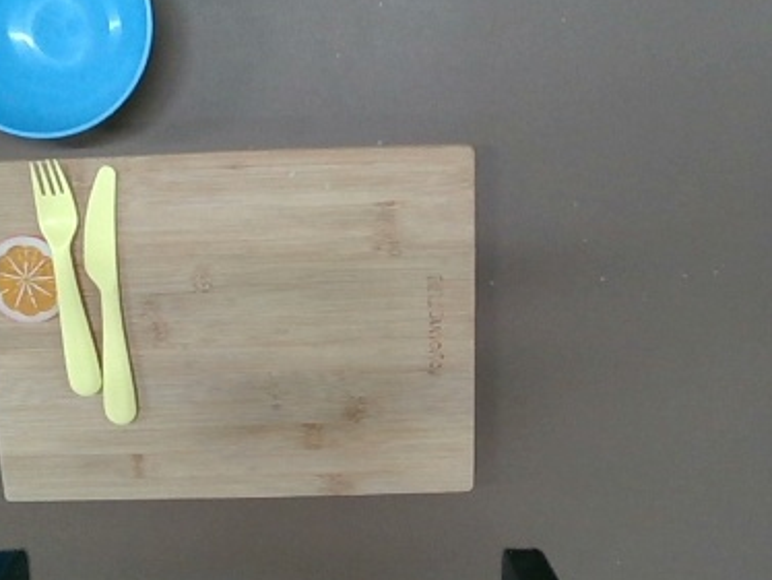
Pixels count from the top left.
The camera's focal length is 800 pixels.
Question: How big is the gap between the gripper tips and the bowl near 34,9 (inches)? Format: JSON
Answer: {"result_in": 16.8}

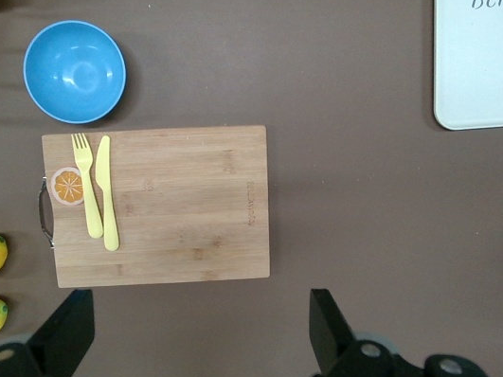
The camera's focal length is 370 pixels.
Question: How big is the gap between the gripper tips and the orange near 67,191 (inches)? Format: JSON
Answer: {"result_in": 17.2}

